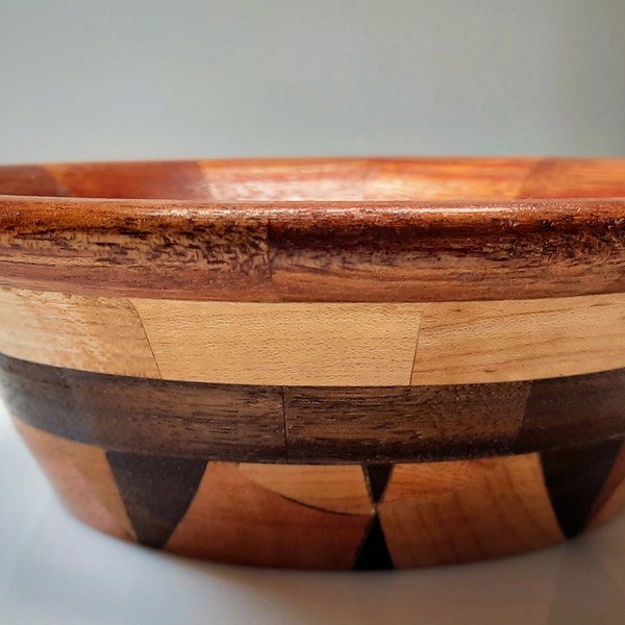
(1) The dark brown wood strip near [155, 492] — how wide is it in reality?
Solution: I'd say 21 millimeters.
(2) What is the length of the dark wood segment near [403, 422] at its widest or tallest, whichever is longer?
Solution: It measures roughly 52 millimeters.
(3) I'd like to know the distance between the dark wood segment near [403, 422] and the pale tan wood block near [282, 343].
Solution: I'd say 34 millimeters.
